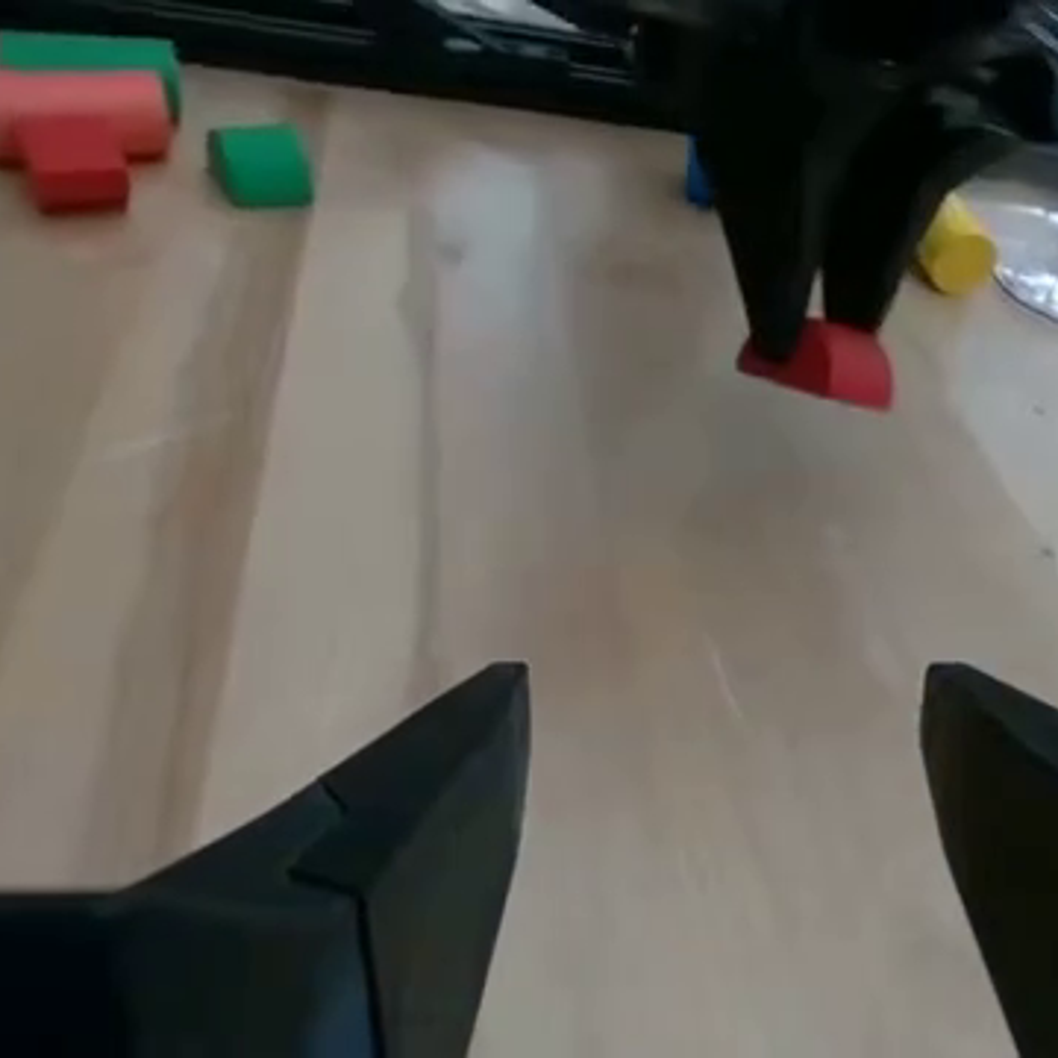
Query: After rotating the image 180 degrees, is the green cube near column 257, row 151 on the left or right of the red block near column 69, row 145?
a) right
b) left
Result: b
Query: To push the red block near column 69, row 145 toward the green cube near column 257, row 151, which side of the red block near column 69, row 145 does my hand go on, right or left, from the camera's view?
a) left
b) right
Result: a
